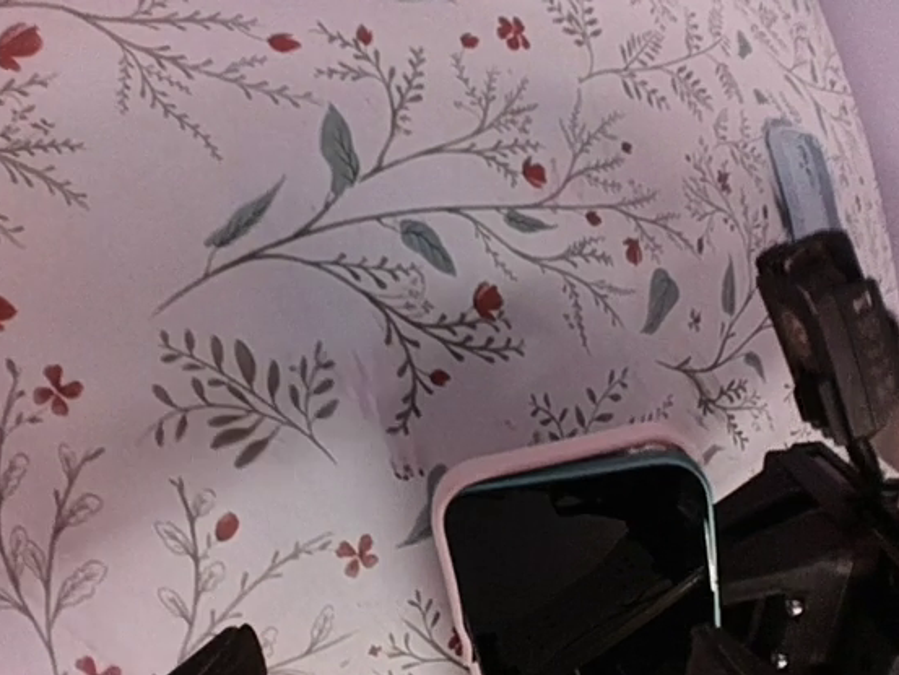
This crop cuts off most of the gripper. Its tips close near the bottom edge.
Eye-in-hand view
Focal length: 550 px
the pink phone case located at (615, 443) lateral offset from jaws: right by 36 mm
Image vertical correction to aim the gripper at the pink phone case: up
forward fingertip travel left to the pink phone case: 56 mm
